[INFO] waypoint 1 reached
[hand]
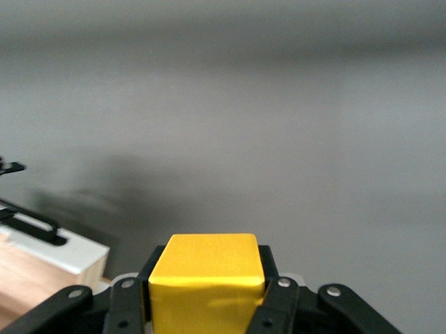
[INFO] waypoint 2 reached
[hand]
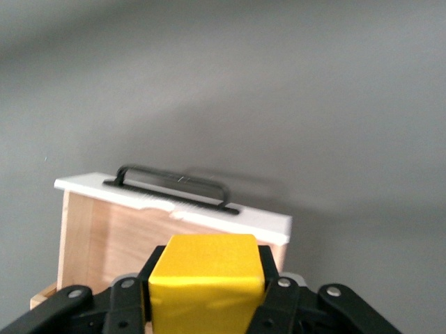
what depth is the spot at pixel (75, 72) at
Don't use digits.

fifty-three centimetres

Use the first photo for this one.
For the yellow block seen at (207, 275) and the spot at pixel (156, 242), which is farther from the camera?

the spot at pixel (156, 242)

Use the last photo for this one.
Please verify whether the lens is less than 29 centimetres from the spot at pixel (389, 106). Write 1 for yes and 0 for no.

0

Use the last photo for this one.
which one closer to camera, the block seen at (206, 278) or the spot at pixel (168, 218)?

the block seen at (206, 278)

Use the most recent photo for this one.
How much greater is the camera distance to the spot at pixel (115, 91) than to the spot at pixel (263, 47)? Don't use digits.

eight centimetres

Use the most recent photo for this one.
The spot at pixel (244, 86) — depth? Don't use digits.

forty-five centimetres

